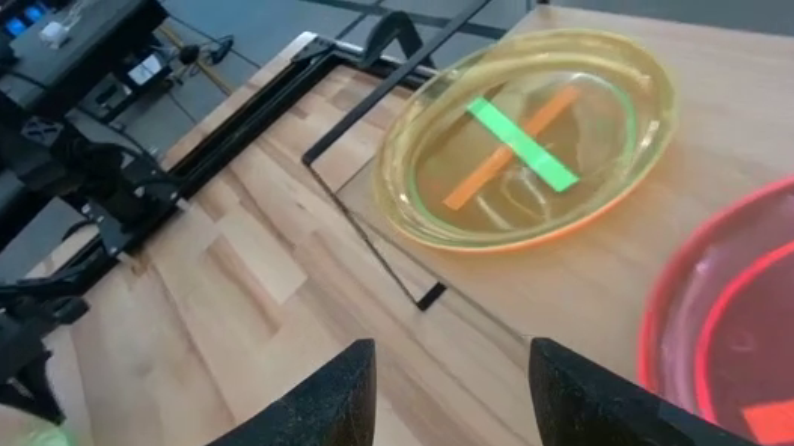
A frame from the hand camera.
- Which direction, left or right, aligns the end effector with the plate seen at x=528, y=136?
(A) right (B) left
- A
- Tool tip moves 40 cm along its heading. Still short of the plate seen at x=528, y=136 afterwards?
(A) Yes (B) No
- B
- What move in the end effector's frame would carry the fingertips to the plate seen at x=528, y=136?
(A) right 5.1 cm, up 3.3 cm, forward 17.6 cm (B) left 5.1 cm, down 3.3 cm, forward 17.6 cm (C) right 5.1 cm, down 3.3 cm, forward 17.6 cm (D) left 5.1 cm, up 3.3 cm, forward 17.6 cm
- A
